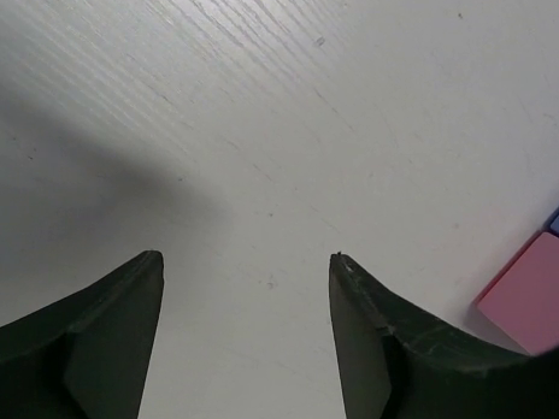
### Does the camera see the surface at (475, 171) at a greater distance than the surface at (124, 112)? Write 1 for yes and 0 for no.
1

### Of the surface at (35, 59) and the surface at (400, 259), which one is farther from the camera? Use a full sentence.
Of the two, the surface at (400, 259) and the surface at (35, 59), the farther is the surface at (400, 259).

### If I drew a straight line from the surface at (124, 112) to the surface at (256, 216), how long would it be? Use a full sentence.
The direct distance between the surface at (124, 112) and the surface at (256, 216) works out to 3.1 in.

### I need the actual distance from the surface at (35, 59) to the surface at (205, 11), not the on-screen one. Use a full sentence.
A string stretched from the surface at (35, 59) to the surface at (205, 11) would measure 2.5 in.

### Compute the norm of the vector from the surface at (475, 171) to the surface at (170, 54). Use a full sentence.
Between the surface at (475, 171) and the surface at (170, 54), the distance is 7.4 in.

